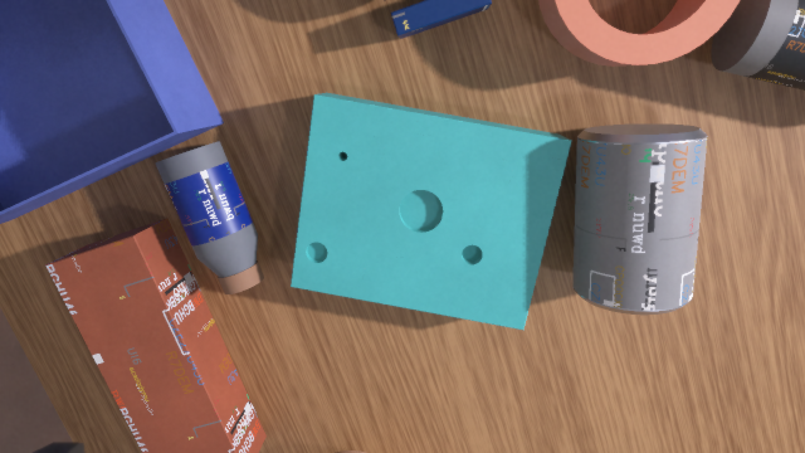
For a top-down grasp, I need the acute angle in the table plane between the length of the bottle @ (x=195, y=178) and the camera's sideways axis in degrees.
roughly 72 deg

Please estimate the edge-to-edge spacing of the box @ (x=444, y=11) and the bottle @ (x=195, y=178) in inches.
roughly 6 inches

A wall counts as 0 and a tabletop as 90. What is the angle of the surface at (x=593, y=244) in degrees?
roughly 32 deg

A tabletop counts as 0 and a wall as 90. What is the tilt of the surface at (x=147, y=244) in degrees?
roughly 90 deg

